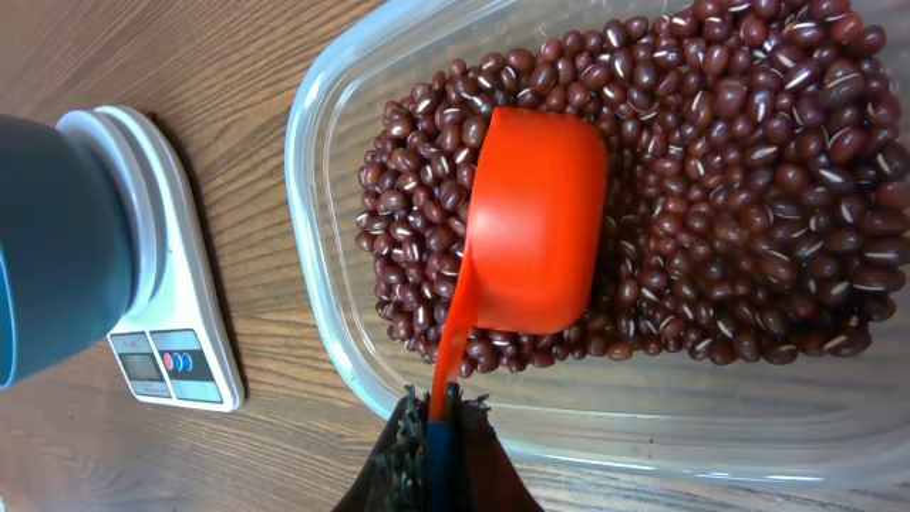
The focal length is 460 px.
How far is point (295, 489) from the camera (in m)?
0.304
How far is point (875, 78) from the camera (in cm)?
9.3
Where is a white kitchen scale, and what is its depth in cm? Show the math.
Pixel: (168, 342)
Edge pixels: (107, 107), (187, 407)
Span in the image = sqrt((187 - 107)^2 + (407 - 107)^2) = 310 px
True span: about 21.4 cm
Distance = focal length * true span / span in the image = 460 * 21.4 / 310 = 31.8 cm
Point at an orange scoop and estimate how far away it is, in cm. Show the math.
Pixel: (526, 275)
Edge pixels: (462, 260), (590, 286)
Span in the image = sqrt((590 - 462)^2 + (286 - 260)^2) = 131 px
True span: about 3.2 cm
Distance = focal length * true span / span in the image = 460 * 3.2 / 131 = 11.2 cm
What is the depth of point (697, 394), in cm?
15.8
